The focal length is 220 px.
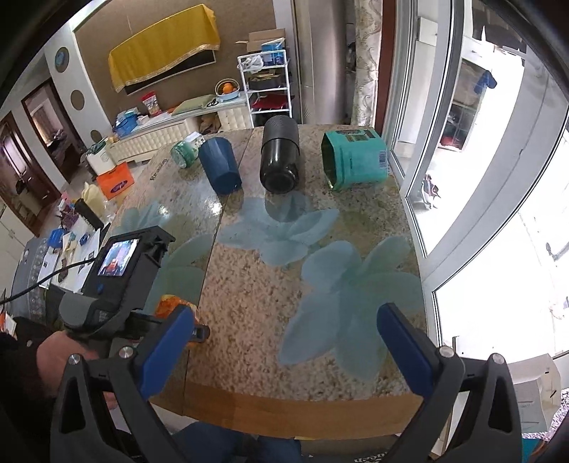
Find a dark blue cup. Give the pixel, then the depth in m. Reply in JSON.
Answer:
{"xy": [221, 165], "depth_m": 0.358}

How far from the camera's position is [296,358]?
0.239 m

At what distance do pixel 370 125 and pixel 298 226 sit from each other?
1.369 m

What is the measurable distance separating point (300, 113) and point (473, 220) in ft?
4.649

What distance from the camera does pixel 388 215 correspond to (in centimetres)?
33.8

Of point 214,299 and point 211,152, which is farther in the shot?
point 211,152

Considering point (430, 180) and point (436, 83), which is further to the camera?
point (430, 180)

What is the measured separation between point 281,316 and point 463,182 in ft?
6.314

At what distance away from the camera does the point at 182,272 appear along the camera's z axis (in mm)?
317

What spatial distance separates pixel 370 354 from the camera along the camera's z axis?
0.755 ft

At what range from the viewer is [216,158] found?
0.367 m

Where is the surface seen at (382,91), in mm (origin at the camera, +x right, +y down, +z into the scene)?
(645, -1016, 1107)

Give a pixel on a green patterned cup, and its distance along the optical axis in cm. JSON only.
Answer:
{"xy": [184, 152], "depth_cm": 42.5}

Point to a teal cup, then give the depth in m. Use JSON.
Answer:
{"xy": [355, 160], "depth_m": 0.302}

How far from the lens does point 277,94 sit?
55.33 inches

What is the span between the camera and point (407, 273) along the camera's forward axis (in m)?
0.281

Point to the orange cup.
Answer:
(170, 304)

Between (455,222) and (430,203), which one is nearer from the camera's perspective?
(455,222)

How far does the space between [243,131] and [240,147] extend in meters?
0.084

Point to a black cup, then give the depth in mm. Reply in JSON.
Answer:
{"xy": [279, 154], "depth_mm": 344}

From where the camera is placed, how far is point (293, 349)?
9.66 inches

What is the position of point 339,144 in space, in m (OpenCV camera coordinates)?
(0.078, -0.147, 0.297)
